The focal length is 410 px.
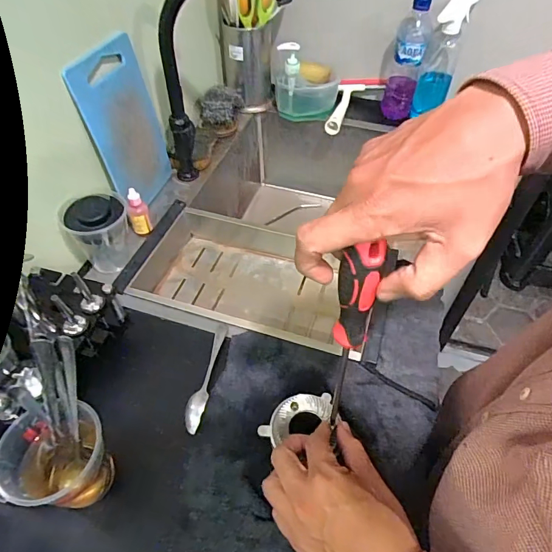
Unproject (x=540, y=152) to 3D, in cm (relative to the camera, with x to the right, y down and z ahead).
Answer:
(14.7, -6.8, 22.6)

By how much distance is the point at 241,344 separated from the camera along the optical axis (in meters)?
0.521

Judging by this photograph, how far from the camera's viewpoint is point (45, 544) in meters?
0.394

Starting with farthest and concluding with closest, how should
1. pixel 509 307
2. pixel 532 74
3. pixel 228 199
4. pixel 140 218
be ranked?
1. pixel 509 307
2. pixel 228 199
3. pixel 140 218
4. pixel 532 74

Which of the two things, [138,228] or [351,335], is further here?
[138,228]

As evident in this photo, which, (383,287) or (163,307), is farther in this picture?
(163,307)

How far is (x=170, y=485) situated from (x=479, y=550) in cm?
28.8

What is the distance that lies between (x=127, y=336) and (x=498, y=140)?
0.469 meters

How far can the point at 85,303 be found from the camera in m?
0.483

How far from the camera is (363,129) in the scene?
875 mm

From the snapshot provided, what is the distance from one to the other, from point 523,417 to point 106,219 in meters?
0.503

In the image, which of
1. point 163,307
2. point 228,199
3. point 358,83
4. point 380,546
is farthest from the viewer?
point 228,199

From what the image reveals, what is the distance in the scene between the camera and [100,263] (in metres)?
0.595

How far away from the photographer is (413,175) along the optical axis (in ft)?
0.755

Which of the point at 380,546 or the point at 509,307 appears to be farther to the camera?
the point at 509,307

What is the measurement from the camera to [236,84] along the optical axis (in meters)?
0.870

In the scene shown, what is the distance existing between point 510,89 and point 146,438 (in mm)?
454

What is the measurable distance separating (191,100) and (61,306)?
543mm

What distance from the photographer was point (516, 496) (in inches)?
11.73

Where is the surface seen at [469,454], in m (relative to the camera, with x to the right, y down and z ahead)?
(0.161, 0.149, 0.340)

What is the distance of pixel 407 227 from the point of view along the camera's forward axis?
0.233 meters

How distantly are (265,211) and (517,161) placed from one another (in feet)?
2.785

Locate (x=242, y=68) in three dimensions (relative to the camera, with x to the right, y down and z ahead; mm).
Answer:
(-70, -431, 845)
